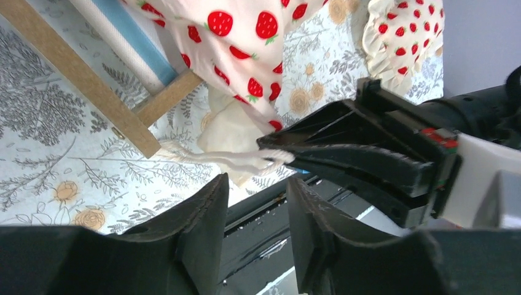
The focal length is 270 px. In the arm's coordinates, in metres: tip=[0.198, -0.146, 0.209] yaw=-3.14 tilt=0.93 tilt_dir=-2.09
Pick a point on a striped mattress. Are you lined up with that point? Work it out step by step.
Striped mattress: at (132, 43)
Spot straight below the gripper: (169, 151)
Error right in the picture ≈ -0.049 m
Error up in the picture ≈ 0.090 m
Picture right, in the arm's axes = (cos(yaw), sin(yaw)) = (cos(-3.14), sin(-3.14)) = (-1.000, -0.002)
Picture up, in the arm's axes = (-sin(yaw), cos(yaw)) = (0.002, -1.000)
Move = error right × picture right + error up × picture up = -0.049 × (-1.000, -0.002) + 0.090 × (0.002, -1.000) = (0.049, -0.090) m
Goal = tip + move = (0.198, -0.146) + (0.049, -0.090) = (0.247, -0.236) m
Length of the move = √(0.049² + (-0.090)²) = 0.102 m
Lined up (within 0.02 m)? 0.102 ≥ 0.02, so no
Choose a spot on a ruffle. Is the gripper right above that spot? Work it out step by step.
Ruffle: at (246, 161)
Spot straight below the gripper: (169, 151)
Error right in the picture ≈ 0.027 m
Error up in the picture ≈ 0.003 m
Picture right, in the arm's axes = (cos(yaw), sin(yaw)) = (cos(-3.14), sin(-3.14)) = (-1.000, -0.002)
Picture up, in the arm's axes = (-sin(yaw), cos(yaw)) = (0.002, -1.000)
Move = error right × picture right + error up × picture up = 0.027 × (-1.000, -0.002) + 0.003 × (0.002, -1.000) = (-0.027, -0.003) m
Goal = tip + move = (0.198, -0.146) + (-0.027, -0.003) = (0.171, -0.149) m
Length of the move = √((-0.027)² + (-0.003)²) = 0.027 m
Lined up (within 0.02 m)? 0.027 ≥ 0.02, so no
